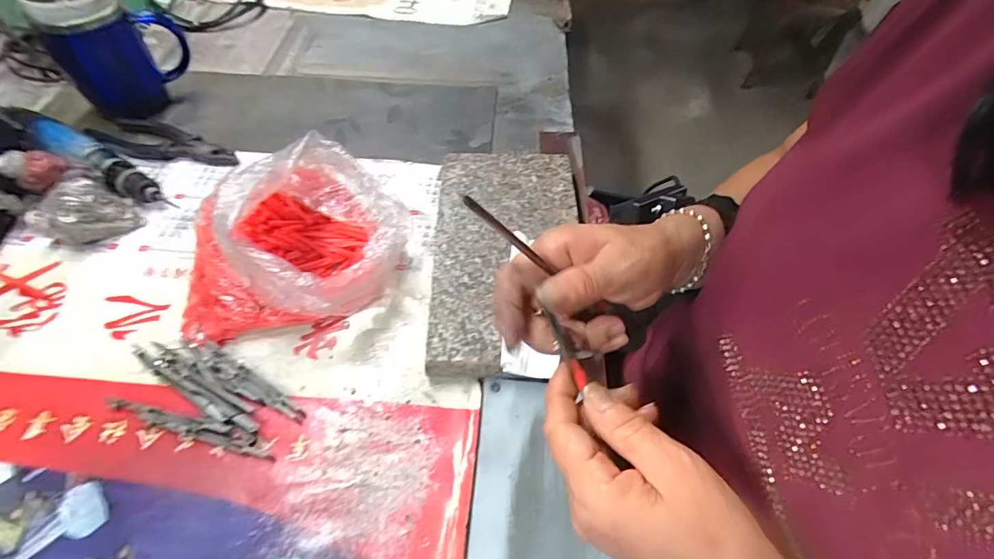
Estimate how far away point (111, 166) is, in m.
0.442
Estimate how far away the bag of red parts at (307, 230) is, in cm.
38.2
